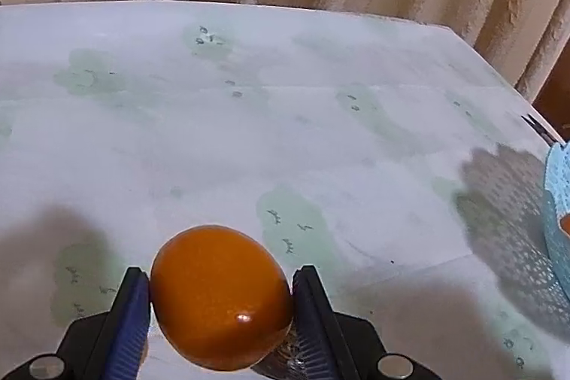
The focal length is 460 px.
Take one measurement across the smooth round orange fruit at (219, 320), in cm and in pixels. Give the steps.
True size ≈ 3.7 cm
Opposite edges: (213, 370), (232, 229)
Size in pixels = √((232 - 213)² + (370 - 229)²) = 142 px
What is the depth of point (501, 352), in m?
0.229
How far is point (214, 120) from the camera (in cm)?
33.7
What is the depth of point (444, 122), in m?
0.399
